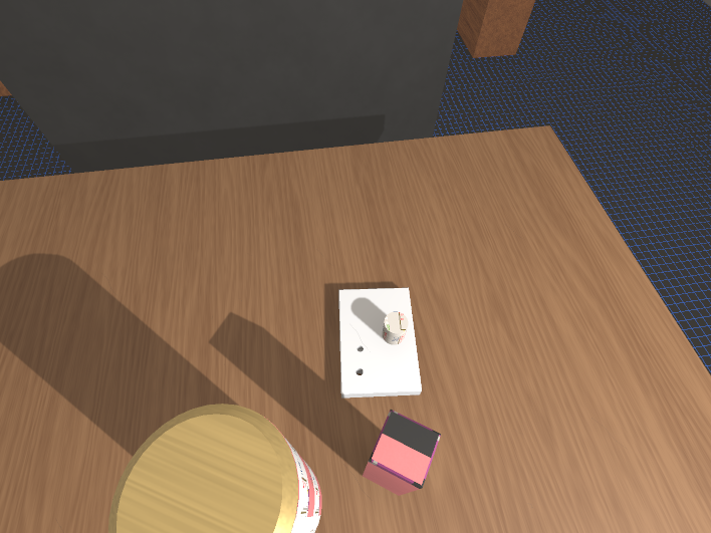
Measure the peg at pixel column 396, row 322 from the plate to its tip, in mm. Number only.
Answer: 20
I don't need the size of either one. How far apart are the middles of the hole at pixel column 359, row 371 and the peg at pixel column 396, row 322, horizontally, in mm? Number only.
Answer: 35
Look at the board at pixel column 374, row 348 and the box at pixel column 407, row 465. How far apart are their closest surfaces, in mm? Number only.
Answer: 26
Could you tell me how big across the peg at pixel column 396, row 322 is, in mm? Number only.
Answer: 15
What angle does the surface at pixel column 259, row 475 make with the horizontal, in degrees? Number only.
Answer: 0
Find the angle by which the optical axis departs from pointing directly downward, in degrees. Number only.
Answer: 32
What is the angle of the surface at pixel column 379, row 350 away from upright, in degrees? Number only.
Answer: 90
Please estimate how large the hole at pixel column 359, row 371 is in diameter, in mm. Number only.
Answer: 5
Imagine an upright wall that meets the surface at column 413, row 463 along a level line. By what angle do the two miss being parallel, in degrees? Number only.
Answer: 90
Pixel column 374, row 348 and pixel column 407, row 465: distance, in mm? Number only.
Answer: 108
